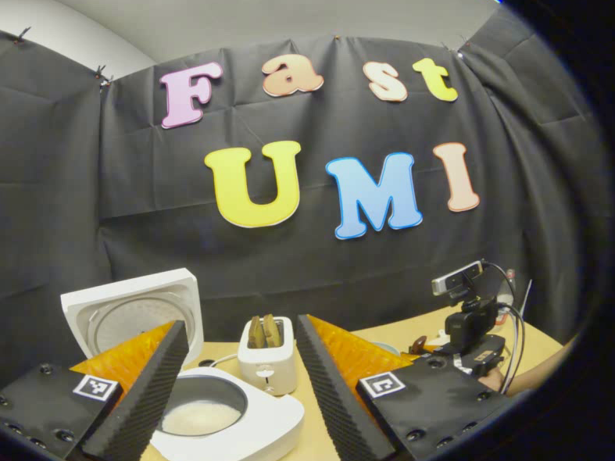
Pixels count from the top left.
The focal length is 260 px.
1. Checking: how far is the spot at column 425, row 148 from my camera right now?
91.6 centimeters
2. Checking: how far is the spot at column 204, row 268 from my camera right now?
85.7 centimeters
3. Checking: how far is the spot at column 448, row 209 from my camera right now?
93.5 centimeters
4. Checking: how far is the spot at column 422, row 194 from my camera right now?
92.0 centimeters
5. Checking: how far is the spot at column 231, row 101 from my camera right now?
85.6 centimeters
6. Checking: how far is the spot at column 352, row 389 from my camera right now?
7.9 centimeters
